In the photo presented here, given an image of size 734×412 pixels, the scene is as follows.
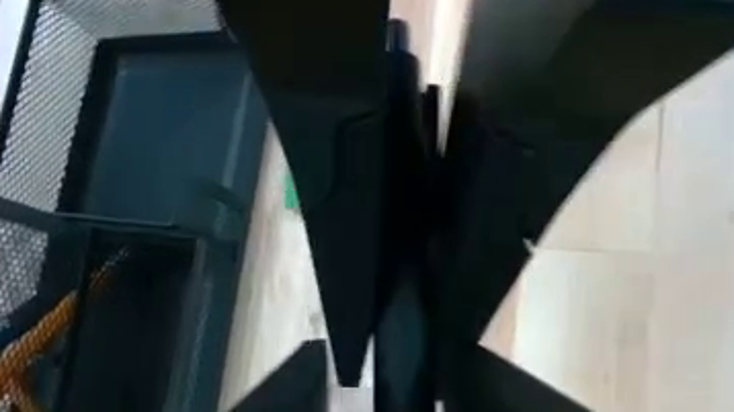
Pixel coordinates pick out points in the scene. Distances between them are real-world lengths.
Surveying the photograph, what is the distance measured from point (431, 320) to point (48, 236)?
8.73 inches

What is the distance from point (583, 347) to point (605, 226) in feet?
0.145

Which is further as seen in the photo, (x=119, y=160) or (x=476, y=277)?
(x=119, y=160)

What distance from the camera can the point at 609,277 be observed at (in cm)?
23.8

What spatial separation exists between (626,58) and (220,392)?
23.0 centimetres

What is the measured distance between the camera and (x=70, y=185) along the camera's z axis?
0.312 metres

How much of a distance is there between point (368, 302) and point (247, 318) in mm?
181

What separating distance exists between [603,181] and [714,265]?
0.047 m

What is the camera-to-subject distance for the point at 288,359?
95 mm

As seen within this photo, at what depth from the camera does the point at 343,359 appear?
0.358ft

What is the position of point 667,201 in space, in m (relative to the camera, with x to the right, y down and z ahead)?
(0.105, -0.001, 0.239)

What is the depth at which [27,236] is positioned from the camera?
0.847 feet

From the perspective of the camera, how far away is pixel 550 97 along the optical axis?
3.39 inches

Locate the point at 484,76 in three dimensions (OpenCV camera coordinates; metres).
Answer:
(0.018, -0.019, 0.103)

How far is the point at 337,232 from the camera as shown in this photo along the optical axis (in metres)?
0.098

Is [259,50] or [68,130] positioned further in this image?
[68,130]

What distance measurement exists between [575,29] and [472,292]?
0.142 feet

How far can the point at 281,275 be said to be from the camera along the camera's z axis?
10.86 inches

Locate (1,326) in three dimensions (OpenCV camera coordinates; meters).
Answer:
(-0.140, 0.046, 0.242)

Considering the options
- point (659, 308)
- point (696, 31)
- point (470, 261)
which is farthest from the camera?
point (659, 308)

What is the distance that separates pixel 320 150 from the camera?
91mm

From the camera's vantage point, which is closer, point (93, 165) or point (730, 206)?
point (730, 206)

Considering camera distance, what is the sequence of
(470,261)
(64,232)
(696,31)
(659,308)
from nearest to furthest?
(696,31) < (470,261) < (659,308) < (64,232)
